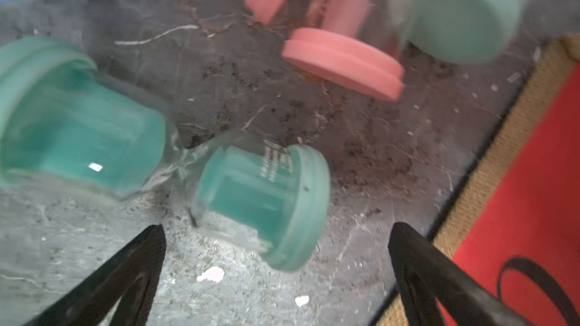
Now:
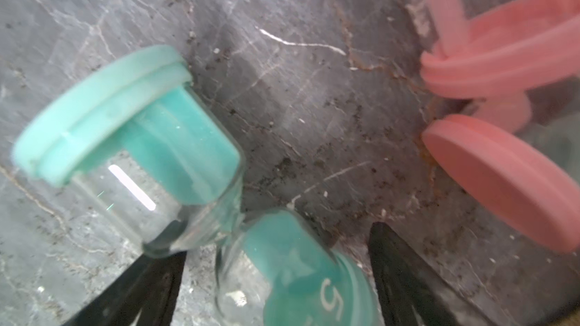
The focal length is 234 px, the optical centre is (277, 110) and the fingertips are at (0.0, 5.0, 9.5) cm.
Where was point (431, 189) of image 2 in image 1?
[329, 101]
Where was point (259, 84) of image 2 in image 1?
[138, 87]
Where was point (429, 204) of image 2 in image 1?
[334, 114]
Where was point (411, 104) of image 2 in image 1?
[275, 41]
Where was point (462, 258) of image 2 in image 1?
[384, 143]
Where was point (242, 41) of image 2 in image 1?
[104, 59]
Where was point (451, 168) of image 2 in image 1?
[323, 76]
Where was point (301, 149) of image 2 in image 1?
[203, 122]
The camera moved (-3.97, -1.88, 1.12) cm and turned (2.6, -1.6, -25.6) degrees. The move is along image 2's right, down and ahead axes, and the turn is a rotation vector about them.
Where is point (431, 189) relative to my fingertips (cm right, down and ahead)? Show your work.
In image 1: (329, 101)
Lens distortion: small
With the camera's turn undone = (329, 101) rotated by (-2.6, 1.6, 25.6) degrees = (332, 136)
Parallax in x = 332 - 431 = -99 px
Pixels from centre = 332 - 277 = 55 px
Depth = (focal length * move right - pixels from centre * move ahead) / parallax = (234 * (-3.97) - 55 * 1.12) / (-99) = (-928.98 - 61.6) / (-99) = -990.58 / (-99) = 10.0 cm
Right of the camera: about 6.6 cm
Down from the camera: about 3.2 cm
Offset = (right, down, depth) - fingertips = (6.6, 3.2, 10.0) - (0.0, 5.0, 9.5) = (6.6, -1.8, 0.5) cm
Between the fingers? no
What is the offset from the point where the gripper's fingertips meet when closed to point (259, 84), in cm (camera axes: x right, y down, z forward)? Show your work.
In image 1: (138, 87)
Lens distortion: small
With the camera's turn undone = (138, 87) rotated by (-2.6, 1.6, 25.6) degrees = (168, 43)
Parallax in x = 168 - 259 = -91 px
Pixels from centre = 168 - 277 = -109 px
Depth = (focal length * move right - pixels from centre * move ahead) / parallax = (234 * (-3.97) - (-109) * 1.12) / (-91) = (-928.98 - (-122.08)) / (-91) = -806.9 / (-91) = 8.9 cm
Right of the camera = (x - centre x) * depth / focal length = (259 - 277) * 8.9 / 234 = -0.7 cm
Down from the camera = (y - centre y) * depth / focal length = (84 - 110) * 8.9 / 234 = -1.0 cm
Offset = (right, down, depth) - fingertips = (-0.7, -1.0, 8.9) - (0.0, 5.0, 9.5) = (-0.7, -6.0, -0.6) cm
Between the fingers? no
